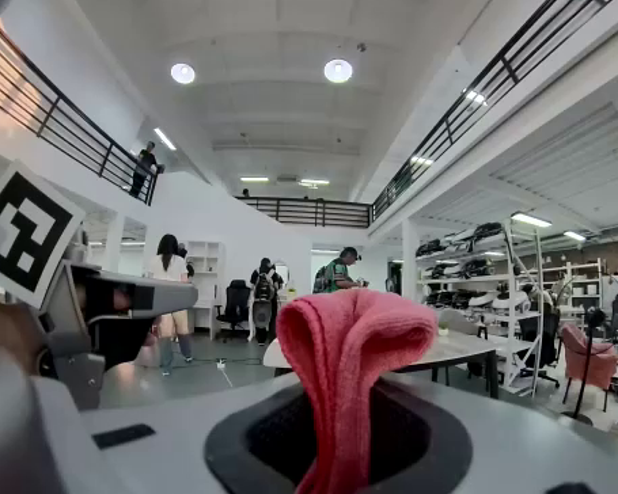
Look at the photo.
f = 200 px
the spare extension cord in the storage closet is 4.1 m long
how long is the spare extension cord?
4.1 m

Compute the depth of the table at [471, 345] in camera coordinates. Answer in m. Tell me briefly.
About 0.75 meters.

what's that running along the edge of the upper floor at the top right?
a black metal railing

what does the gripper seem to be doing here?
it looks like it's holding or handling a pink cloth.

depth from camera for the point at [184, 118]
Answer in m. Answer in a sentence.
It's 5.13 meters away.

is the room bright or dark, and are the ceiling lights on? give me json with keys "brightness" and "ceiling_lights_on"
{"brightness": "bright", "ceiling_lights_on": true}

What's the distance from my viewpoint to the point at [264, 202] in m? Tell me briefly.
Depth: 6.08 meters.

